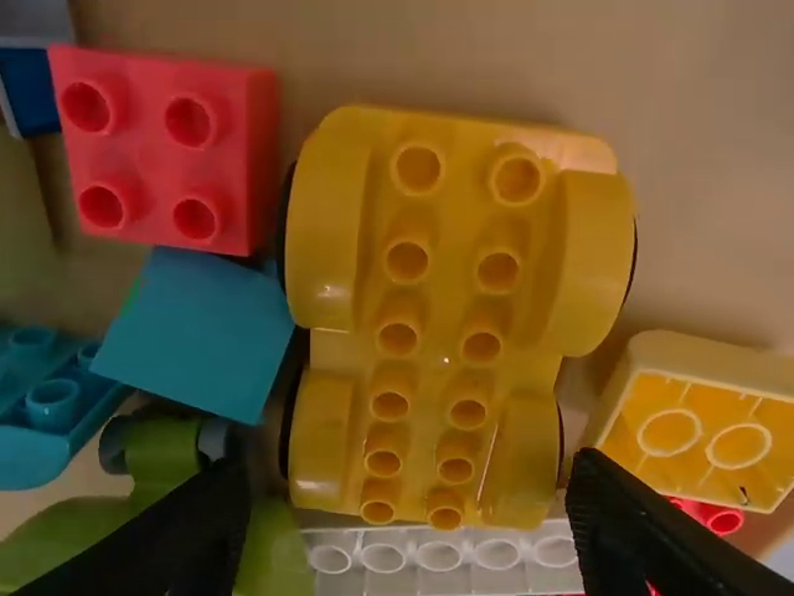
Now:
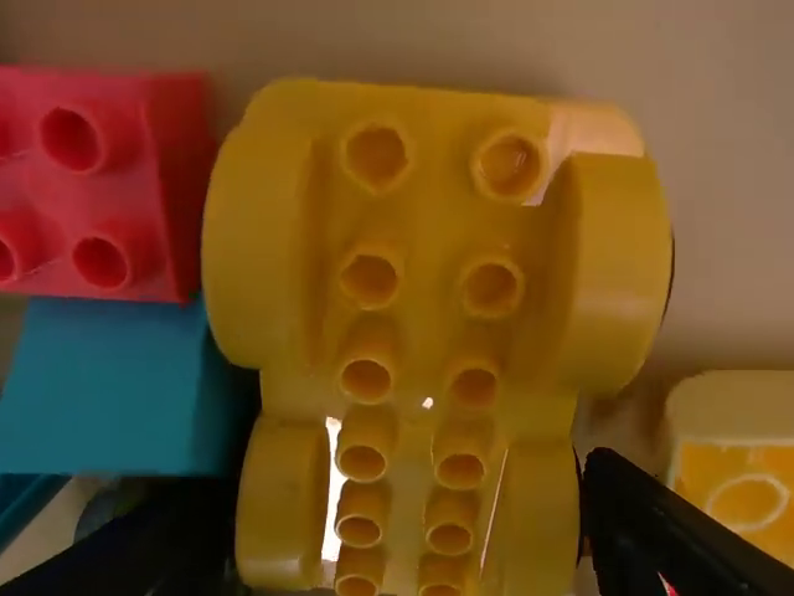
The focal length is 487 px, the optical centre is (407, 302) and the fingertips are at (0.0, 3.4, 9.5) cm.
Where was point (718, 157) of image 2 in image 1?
[677, 168]
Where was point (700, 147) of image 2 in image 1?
[663, 159]
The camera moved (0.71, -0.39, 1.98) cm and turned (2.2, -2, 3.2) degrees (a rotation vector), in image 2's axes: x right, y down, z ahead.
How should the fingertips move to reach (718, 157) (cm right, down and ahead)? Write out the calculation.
Same point in image 1: (677, 168)
Lens distortion: small
Corrected for the turn = (677, 168) rotated by (-2.2, 2, -3.2) degrees = (689, 170)
Disparity in x = 689 - 718 = -29 px
Pixels from centre = 689 - 407 = 282 px
Depth = (focal length * move right - pixels from centre * move ahead) / disparity = (487 * 0.71 - 282 * 1.98) / (-29) = (345.77 - 558.36) / (-29) = -212.59 / (-29) = 7.3 cm
Right of the camera = (x - centre x) * depth / focal length = (718 - 407) * 7.3 / 487 = 4.7 cm
Down from the camera = (y - centre y) * depth / focal length = (157 - 302) * 7.3 / 487 = -2.2 cm
Offset = (right, down, depth) - fingertips = (4.7, -2.2, 7.3) - (0.0, 3.4, 9.5) = (4.7, -5.6, -2.2) cm
Is that point where the fingertips would close? no
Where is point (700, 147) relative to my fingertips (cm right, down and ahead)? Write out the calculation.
Same point in image 1: (663, 159)
Lens distortion: small
Corrected for the turn = (663, 159) rotated by (-2.2, 2, -3.2) degrees = (674, 162)
Disparity in x = 674 - 700 = -26 px
Pixels from centre = 674 - 407 = 267 px
Depth = (focal length * move right - pixels from centre * move ahead) / disparity = (487 * 0.71 - 267 * 1.98) / (-26) = (345.77 - 528.66) / (-26) = -182.89 / (-26) = 7.0 cm
Right of the camera = (x - centre x) * depth / focal length = (700 - 407) * 7.0 / 487 = 4.2 cm
Down from the camera = (y - centre y) * depth / focal length = (147 - 302) * 7.0 / 487 = -2.2 cm
Offset = (right, down, depth) - fingertips = (4.2, -2.2, 7.0) - (0.0, 3.4, 9.5) = (4.2, -5.6, -2.5) cm
Is that point where the fingertips would close? no
